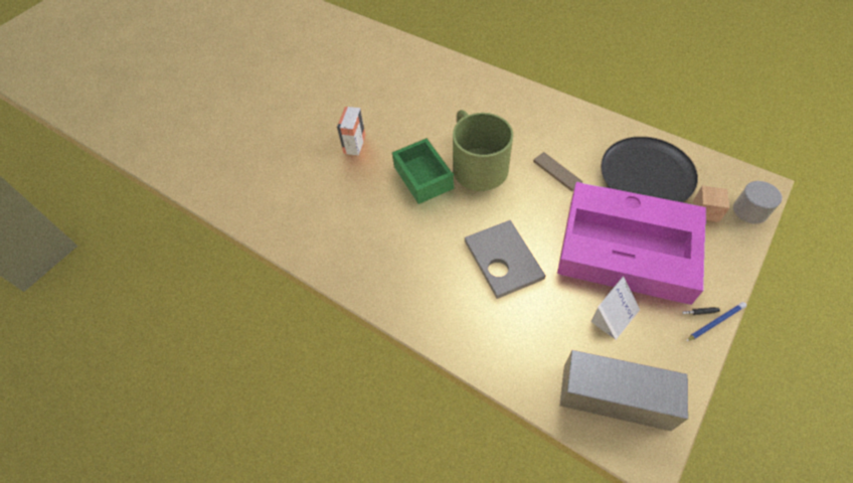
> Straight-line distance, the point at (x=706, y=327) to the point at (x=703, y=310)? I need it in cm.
2
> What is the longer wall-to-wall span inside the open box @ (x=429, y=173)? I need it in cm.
7
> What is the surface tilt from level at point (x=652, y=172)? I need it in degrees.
0
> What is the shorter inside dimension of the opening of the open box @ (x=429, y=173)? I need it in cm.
5
